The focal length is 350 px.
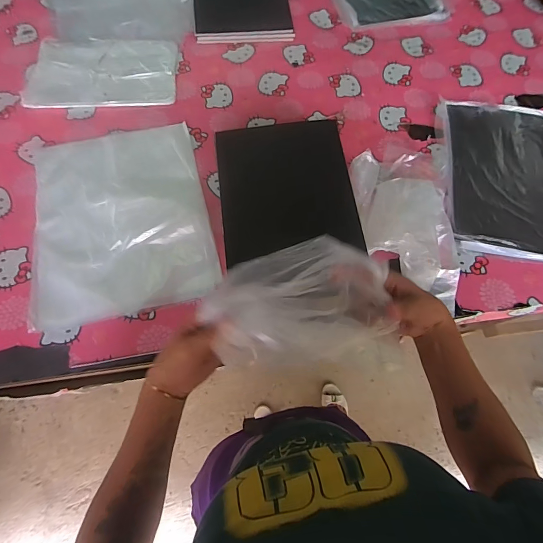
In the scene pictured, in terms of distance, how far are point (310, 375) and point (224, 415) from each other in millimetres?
389

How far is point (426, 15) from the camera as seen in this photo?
98.1cm

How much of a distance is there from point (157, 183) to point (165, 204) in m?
0.057

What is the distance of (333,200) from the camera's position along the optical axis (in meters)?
0.636

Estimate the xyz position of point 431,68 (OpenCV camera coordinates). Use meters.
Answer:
(0.415, -0.527, 0.908)

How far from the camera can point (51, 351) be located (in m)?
0.600

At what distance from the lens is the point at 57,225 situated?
68.9 cm

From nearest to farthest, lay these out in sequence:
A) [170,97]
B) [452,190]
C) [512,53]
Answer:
[452,190] → [170,97] → [512,53]

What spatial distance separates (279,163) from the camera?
621 millimetres

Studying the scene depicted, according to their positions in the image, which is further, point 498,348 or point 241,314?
point 498,348

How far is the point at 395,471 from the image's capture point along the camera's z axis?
0.299m

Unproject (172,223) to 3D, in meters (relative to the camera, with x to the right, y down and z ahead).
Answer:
(-0.195, -0.095, 0.687)

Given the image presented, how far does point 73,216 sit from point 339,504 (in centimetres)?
68.2

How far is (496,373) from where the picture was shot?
1617 mm

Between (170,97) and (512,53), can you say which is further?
(512,53)

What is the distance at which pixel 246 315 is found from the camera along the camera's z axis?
36.4 cm

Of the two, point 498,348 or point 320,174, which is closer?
point 320,174

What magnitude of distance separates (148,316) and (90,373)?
0.131 meters

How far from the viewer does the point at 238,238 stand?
62.7cm

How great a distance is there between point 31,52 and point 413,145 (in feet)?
3.231

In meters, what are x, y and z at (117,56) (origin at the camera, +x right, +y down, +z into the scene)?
(-0.382, -0.532, 0.866)

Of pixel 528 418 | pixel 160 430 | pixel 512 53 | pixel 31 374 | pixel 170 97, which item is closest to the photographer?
pixel 160 430

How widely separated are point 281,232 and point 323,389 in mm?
1028
